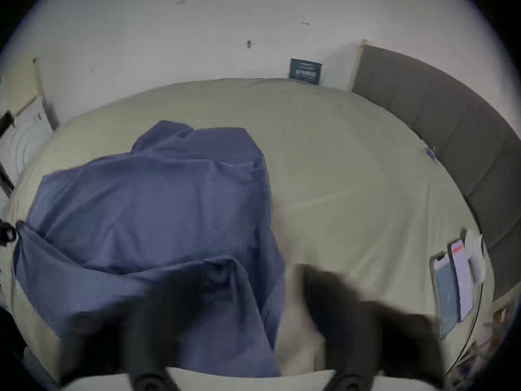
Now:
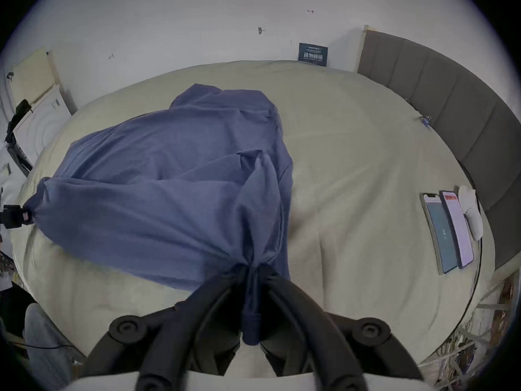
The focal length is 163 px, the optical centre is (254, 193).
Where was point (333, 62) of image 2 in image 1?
[326, 80]
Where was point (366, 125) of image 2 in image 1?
[375, 176]
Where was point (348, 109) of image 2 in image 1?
[352, 150]
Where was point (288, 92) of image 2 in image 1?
[278, 127]
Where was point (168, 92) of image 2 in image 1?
[139, 122]
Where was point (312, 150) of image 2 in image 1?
[311, 234]
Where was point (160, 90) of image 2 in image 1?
[133, 116]
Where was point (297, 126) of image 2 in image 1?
[291, 191]
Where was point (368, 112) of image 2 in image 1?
[374, 152]
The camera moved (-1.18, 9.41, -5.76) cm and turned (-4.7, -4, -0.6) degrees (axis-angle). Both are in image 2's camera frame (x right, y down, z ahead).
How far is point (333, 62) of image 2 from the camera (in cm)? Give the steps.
Match in image 1: (326, 80)
Lens distortion: too large to triangulate
Depth by eye ≈ 69.3 cm
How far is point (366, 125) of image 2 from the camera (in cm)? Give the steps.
Match in image 1: (375, 176)
Lens distortion: too large to triangulate
Depth by eye ≈ 26.5 cm
